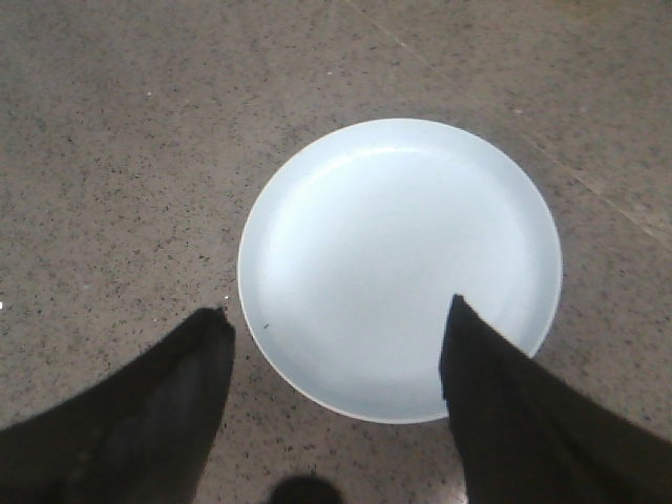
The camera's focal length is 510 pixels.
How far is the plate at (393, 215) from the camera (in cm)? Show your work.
True size ≈ 18.5 cm
Edges: (267, 357), (526, 175)
Size in the image = √((526 - 267)² + (357 - 175)²) = 317 px
Depth = focal length · true size / size in the image = 510 · 18.5 / 317 = 29.8 cm
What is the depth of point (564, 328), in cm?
29.2
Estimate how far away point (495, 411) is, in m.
0.091
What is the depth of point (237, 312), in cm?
31.9
